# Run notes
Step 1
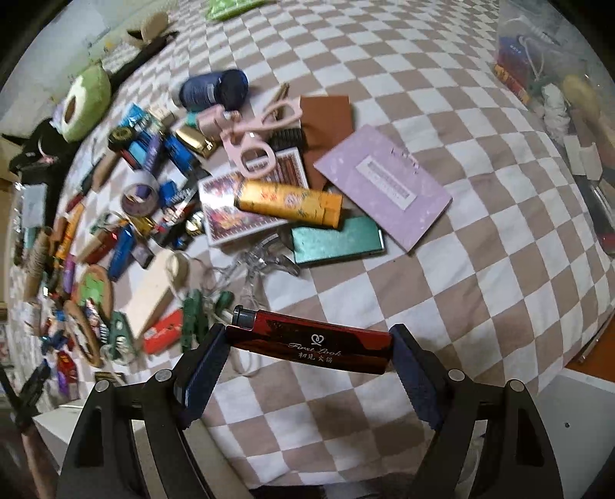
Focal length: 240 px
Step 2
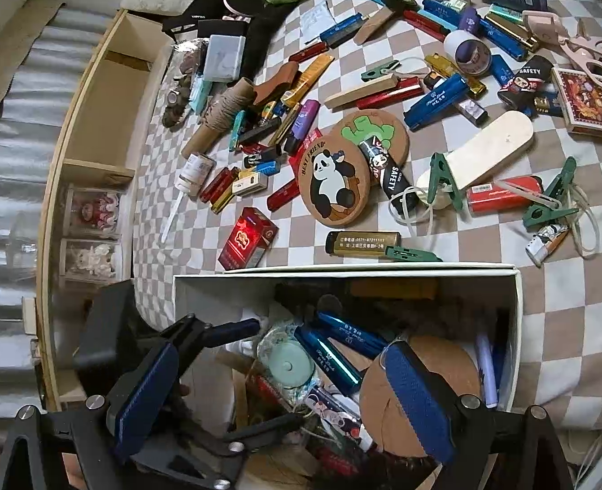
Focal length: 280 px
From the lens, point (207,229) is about 46.2 centimeters away.
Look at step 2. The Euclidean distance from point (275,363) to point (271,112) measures 36.2 centimeters.
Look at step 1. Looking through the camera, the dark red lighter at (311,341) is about 10.5 centimeters away.
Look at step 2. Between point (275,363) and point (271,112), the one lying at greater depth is point (271,112).
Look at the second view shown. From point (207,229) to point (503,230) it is 43.0 centimeters.
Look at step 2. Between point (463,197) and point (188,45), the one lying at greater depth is point (188,45).
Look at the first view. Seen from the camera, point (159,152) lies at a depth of 20.9 centimeters.
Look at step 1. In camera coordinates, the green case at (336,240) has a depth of 16.5 centimeters.
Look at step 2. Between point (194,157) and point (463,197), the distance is 43.8 centimeters.
